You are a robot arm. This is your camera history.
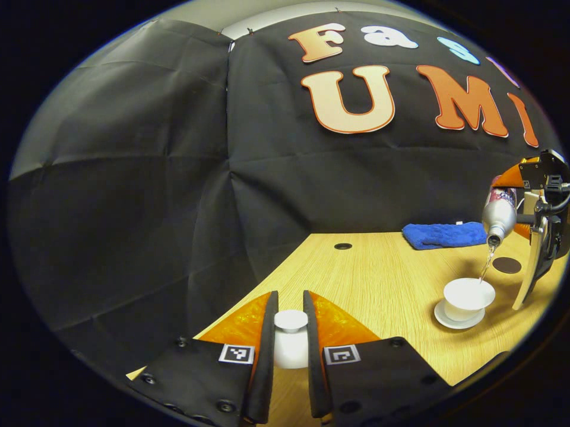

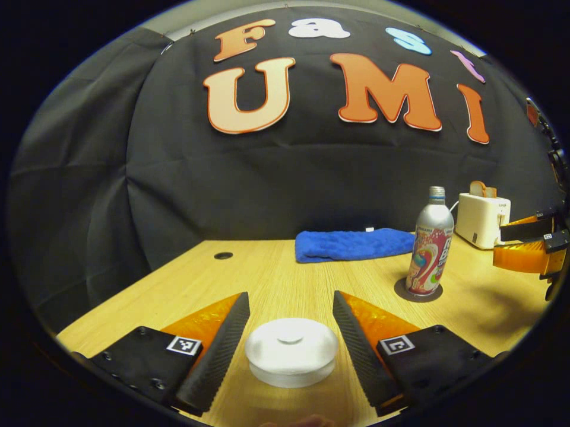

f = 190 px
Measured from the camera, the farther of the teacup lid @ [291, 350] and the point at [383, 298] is the point at [383, 298].
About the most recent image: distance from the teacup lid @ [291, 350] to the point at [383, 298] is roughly 20.5 centimeters
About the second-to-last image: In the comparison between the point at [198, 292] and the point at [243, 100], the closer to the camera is the point at [198, 292].
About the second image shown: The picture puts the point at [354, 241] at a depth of 47.3 centimeters.
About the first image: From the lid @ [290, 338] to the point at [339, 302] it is 22.9 centimeters.
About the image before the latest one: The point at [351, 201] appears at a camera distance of 62.8 centimeters.
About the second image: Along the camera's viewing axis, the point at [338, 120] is 46.0 centimeters out.
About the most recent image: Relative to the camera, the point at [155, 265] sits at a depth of 62.4 centimeters.
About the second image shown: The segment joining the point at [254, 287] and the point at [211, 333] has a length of 27.0 centimeters.
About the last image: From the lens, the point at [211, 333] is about 8.0 centimeters away.
